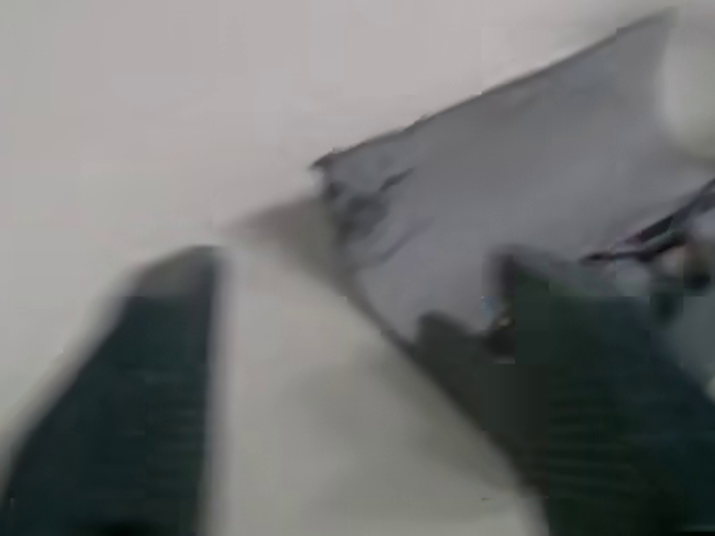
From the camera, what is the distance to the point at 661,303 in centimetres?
25.2

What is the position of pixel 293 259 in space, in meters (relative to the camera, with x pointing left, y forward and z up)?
(0.021, 0.269, 0.003)

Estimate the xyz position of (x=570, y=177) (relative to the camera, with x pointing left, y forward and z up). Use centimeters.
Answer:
(-7.6, 30.2, 3.3)

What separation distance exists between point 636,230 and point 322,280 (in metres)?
0.105

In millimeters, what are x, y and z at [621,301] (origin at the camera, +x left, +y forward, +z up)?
(-27, 88, -3)

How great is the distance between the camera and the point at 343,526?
0.208 m

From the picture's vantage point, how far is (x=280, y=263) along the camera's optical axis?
268 millimetres

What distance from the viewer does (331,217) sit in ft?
0.918

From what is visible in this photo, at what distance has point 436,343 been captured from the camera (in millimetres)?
237

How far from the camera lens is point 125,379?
0.072m

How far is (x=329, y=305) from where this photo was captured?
25.8cm

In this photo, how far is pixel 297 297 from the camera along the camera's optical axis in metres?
0.259

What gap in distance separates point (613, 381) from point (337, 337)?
176 millimetres

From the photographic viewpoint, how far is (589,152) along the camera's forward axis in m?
0.311
